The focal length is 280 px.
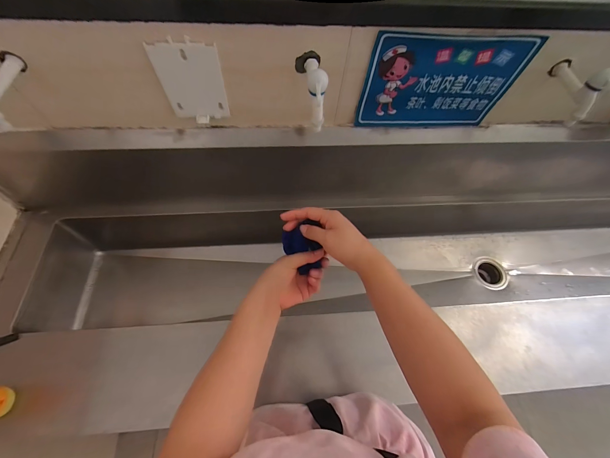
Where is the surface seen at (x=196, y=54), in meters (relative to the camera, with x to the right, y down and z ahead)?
(-0.184, -0.296, 0.470)

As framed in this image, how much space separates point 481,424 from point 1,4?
889 mm

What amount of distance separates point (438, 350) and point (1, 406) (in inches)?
31.44

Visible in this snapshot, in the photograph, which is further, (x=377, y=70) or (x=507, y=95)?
(x=507, y=95)

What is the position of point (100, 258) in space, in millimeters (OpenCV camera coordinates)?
(-654, 94, 888)

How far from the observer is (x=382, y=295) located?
1.252ft

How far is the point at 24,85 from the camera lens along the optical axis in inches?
20.36

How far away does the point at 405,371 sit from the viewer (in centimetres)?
36.0

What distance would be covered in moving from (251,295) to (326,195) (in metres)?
0.456

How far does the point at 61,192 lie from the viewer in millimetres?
766

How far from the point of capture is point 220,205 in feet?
3.181

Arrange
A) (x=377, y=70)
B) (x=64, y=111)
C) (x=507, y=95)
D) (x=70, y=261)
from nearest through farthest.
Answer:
(x=377, y=70), (x=64, y=111), (x=507, y=95), (x=70, y=261)

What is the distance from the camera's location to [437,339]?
0.333 m

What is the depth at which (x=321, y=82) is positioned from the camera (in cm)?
42.2

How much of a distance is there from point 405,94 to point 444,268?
2.170 ft

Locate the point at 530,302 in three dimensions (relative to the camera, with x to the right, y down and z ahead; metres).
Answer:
(0.589, 0.192, 0.724)

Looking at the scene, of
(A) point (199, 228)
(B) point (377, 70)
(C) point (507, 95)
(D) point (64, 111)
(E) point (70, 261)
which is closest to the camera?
(B) point (377, 70)

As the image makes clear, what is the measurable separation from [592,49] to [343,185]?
621 millimetres

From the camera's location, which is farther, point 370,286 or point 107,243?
point 107,243

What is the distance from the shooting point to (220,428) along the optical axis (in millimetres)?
312

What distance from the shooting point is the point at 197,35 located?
0.445m

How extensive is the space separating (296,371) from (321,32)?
2.673 feet

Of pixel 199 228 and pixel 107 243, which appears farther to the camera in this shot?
pixel 199 228
